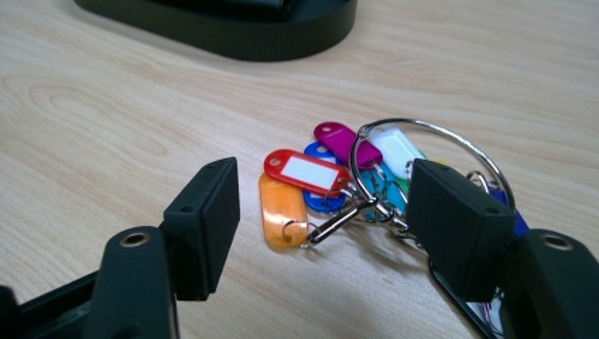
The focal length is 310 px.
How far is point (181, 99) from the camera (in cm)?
20.6
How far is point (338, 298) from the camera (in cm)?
13.1
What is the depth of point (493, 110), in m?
0.202
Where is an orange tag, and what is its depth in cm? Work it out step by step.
Location: (281, 198)
Opposite edges: (261, 212), (305, 208)
Size in pixels = √((305 - 261)² + (212 - 208)²) = 44 px
True size ≈ 2.1 cm
Distance = focal length × true size / size in pixels = 310 × 2.1 / 44 = 14.8 cm
